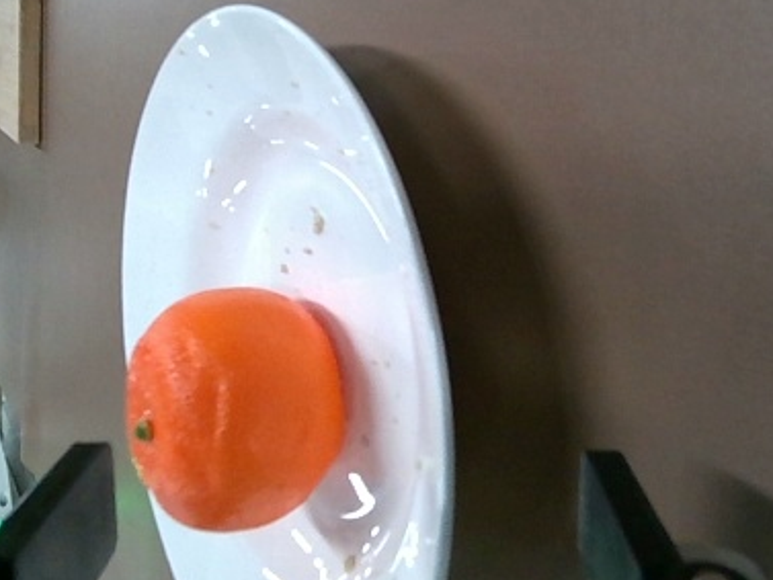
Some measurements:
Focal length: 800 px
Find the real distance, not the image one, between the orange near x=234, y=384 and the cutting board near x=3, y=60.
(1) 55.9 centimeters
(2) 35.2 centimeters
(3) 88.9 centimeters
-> 1
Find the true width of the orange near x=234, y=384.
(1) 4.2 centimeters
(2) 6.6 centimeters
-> 2
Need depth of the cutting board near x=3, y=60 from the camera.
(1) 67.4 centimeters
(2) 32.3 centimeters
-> 1
